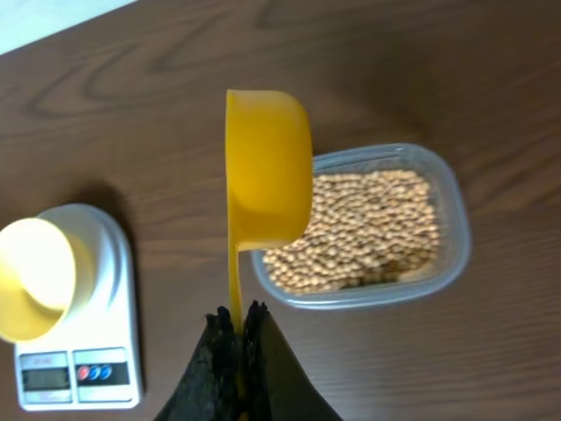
Operator: Gripper aimed at the scoop at x=269, y=153, within 26 mm? (Y/N)
Robot: N.
Operator: whats the distance to the bowl at x=29, y=281 from the gripper fingers
In millimetres, please.
Robot: Around 382 mm.
Operator: Looking at the image, how far left or right of the fingertips is the beans at x=362, y=228? In millimetres, please.
Robot: 109 mm to the right.
Operator: Estimate the distance from the camera to the beans at x=362, y=228. In millimetres, please.
Robot: Around 315 mm.
